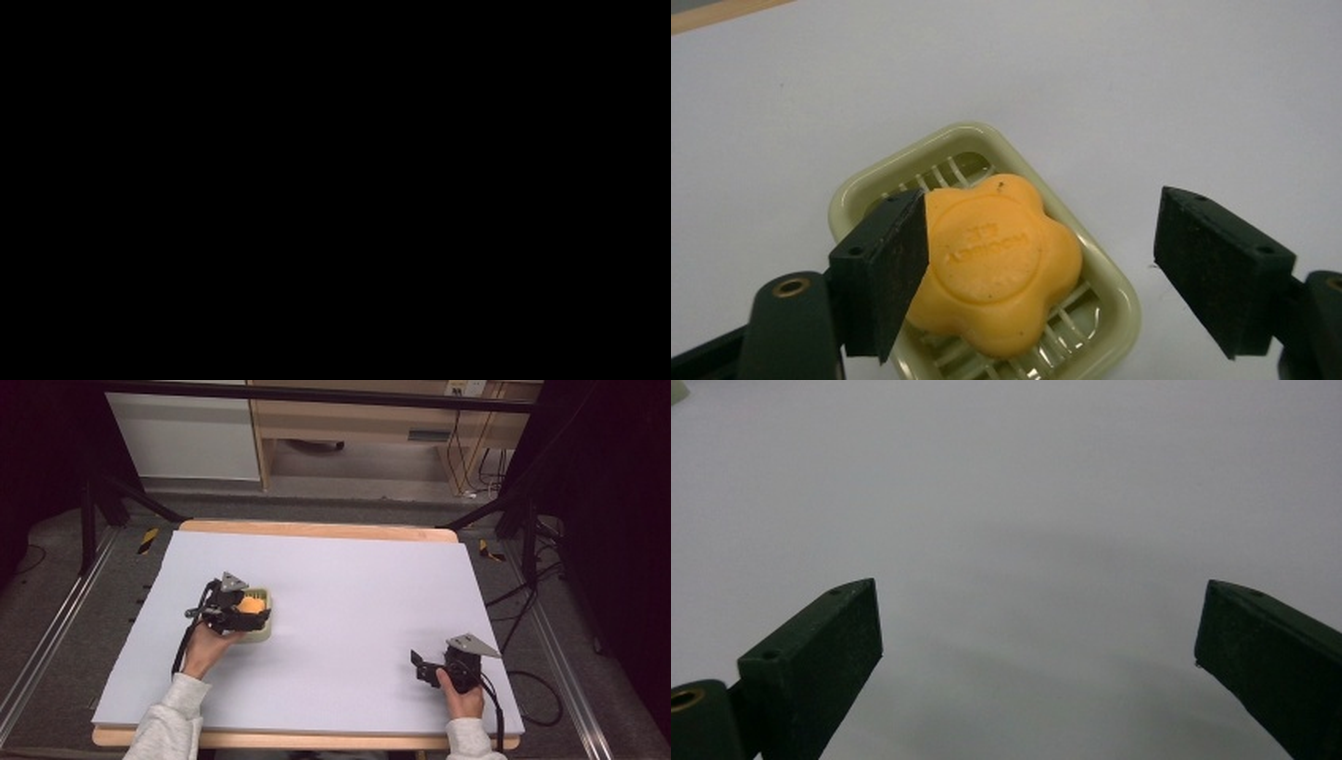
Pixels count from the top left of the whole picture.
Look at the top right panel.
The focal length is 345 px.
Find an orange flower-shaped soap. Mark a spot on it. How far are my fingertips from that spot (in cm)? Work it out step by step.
Where the fingertips would meet: at (1035, 212), depth ~ 11.4 cm
Orange flower-shaped soap: at (1004, 262), depth ~ 11.0 cm
Ahead = object depth - fingertip depth = 11.0 - 11.4 = -0.4 cm
Right of the fingertips ~ -1.0 cm
Down from the fingertips ~ 1.5 cm
Distance = sqrt(ahead**2 + right**2 + down**2) = sqrt((-0.4)**2 + (-1.0)**2 + 1.5**2) = 1.8 cm
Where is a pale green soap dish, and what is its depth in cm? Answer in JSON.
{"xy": [972, 132], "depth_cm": 16.3}
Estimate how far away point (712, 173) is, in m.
0.19
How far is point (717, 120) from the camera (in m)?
0.20
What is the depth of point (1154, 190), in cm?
18.2
